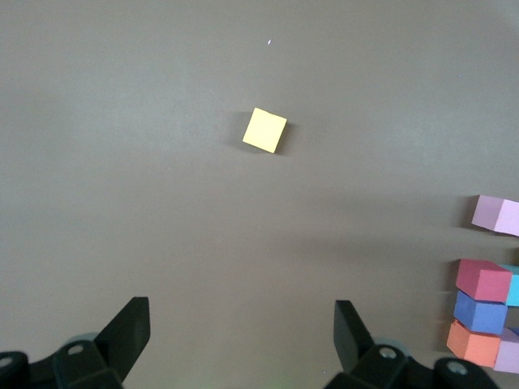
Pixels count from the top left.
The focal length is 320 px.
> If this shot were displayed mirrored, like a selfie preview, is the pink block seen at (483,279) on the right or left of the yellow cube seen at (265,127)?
left
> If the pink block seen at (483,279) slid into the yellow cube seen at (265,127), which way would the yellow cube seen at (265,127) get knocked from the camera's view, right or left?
left
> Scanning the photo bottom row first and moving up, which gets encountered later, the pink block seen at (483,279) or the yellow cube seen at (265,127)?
the yellow cube
